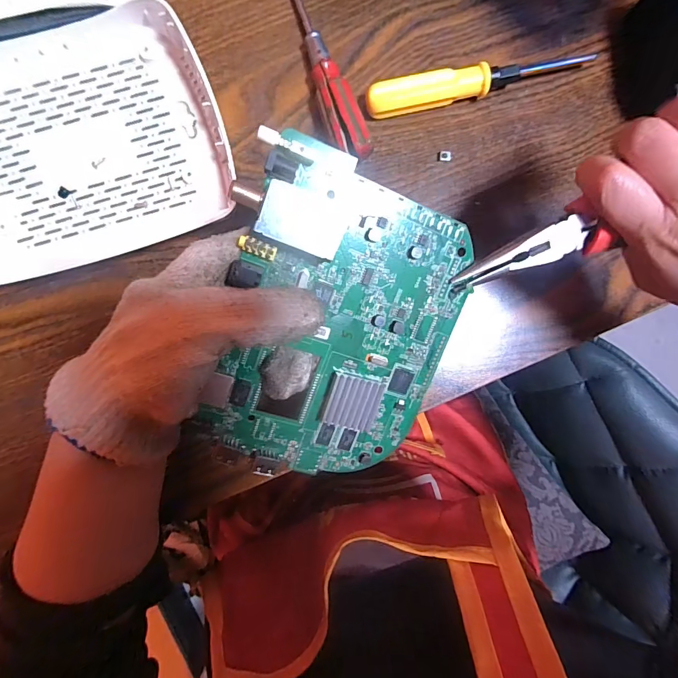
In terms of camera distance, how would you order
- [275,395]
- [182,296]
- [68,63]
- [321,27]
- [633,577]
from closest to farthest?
1. [182,296]
2. [275,395]
3. [68,63]
4. [321,27]
5. [633,577]

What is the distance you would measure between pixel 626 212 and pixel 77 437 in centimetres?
27.0

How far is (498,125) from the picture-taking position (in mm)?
278

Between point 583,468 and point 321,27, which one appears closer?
point 321,27

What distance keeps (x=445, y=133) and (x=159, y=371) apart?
244 millimetres

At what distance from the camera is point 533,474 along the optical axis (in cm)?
55.1

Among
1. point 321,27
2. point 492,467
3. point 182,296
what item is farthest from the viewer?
point 492,467

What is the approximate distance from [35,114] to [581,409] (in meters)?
0.620

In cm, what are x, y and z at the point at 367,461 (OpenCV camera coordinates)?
(1.6, 7.0, 22.6)

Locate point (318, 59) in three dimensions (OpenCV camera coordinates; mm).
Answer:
(-13, -178, 250)

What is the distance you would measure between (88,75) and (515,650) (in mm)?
376

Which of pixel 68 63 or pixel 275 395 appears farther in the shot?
pixel 68 63

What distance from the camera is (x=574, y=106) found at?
281 millimetres

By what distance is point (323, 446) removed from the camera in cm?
22.0

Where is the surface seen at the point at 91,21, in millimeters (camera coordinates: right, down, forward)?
(-144, -185, 229)

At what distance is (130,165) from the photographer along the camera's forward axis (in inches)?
9.92

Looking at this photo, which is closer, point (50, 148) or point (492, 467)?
point (50, 148)

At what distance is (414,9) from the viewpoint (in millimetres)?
267

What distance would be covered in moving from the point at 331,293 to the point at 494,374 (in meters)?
0.156

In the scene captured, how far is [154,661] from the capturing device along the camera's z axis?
26.8 centimetres

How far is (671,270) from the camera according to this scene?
186 mm

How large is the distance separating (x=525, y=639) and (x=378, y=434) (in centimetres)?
10.8

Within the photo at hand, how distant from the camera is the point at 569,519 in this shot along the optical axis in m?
0.533
